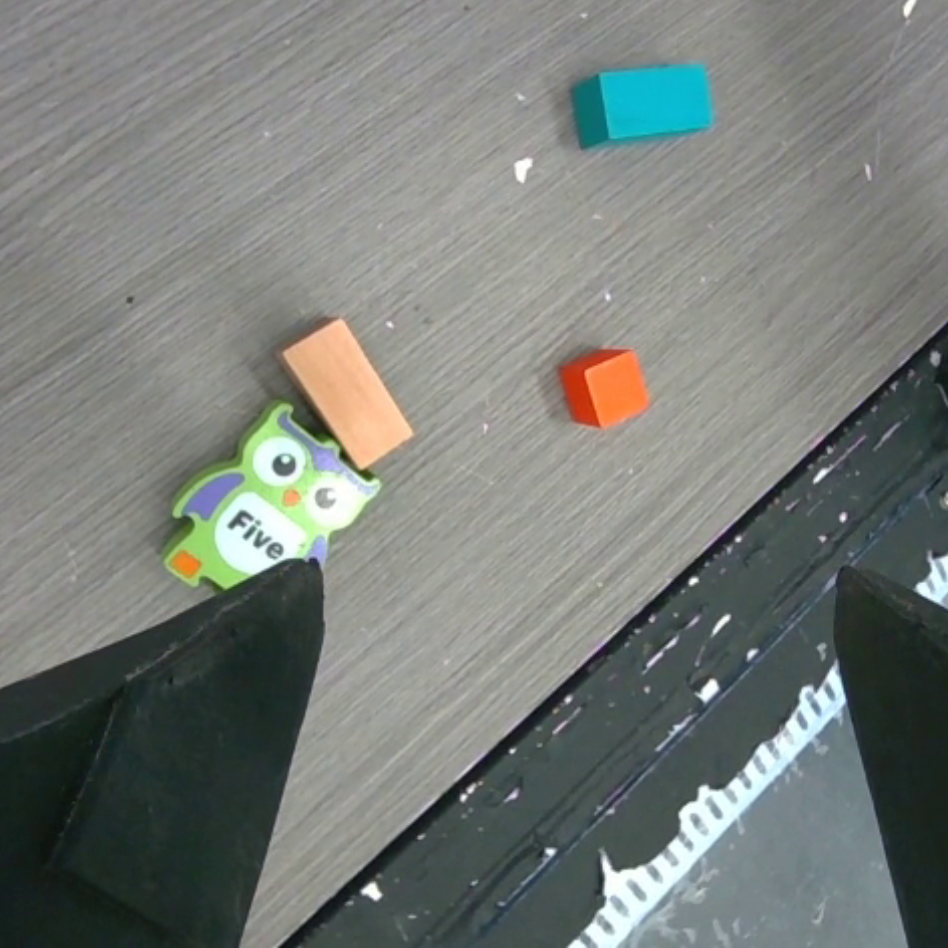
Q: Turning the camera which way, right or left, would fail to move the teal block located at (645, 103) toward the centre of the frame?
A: left
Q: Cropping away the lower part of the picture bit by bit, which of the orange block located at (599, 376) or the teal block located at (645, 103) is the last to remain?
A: the teal block
